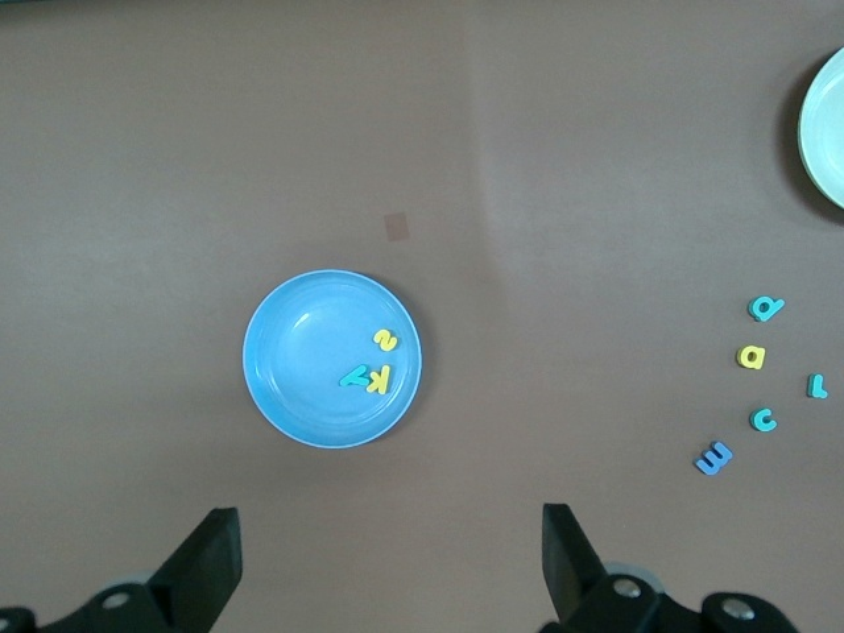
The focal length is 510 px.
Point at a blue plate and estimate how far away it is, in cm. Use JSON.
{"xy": [296, 383], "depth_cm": 58.5}
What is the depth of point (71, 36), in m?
0.577
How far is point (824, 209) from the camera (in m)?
0.551
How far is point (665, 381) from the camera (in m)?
0.570
